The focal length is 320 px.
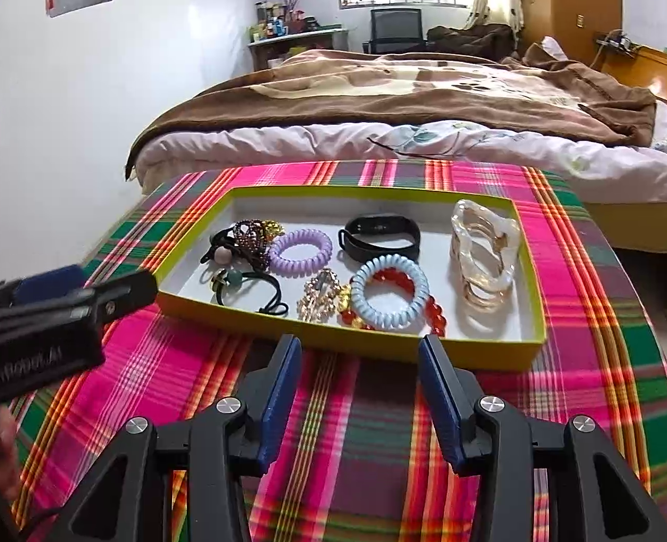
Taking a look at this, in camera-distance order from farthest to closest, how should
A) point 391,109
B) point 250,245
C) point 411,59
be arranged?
point 411,59
point 391,109
point 250,245

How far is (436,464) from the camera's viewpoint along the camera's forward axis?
13.8 cm

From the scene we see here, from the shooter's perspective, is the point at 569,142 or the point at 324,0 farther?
the point at 324,0

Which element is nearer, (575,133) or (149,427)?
(149,427)

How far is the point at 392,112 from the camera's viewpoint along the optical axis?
0.693 m

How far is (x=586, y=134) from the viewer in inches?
22.60

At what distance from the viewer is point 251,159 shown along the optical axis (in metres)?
0.695

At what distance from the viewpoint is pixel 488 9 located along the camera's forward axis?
5.602 feet

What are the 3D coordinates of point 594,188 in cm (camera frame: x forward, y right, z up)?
(50.6, 56.2, 17.9)

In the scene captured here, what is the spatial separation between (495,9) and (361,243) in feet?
9.247

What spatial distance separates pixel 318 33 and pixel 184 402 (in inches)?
103.87

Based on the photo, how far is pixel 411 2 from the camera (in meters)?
1.911

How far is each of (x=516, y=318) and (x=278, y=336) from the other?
161 millimetres

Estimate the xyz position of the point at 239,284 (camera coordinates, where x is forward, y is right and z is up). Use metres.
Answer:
(0.253, -0.077, -0.011)

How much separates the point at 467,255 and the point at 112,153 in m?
1.611

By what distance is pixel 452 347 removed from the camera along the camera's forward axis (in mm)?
161

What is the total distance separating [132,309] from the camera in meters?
0.129

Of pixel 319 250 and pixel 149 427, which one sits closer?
pixel 149 427

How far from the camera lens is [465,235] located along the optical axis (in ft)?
0.684

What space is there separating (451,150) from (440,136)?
1.55 inches

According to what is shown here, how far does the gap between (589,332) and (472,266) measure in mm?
108

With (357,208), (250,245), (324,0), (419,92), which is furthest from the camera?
(324,0)

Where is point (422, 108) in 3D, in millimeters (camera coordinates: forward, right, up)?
(703, 217, 404)
